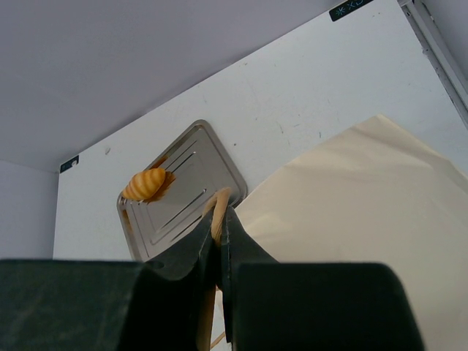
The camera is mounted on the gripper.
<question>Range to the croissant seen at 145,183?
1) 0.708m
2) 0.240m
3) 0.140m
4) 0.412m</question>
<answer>1</answer>
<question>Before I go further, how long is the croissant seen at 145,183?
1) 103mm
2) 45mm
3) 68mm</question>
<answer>1</answer>
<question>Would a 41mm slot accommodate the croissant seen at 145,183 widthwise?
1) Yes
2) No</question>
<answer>2</answer>
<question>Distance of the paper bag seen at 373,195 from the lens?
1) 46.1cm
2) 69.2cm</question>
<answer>1</answer>
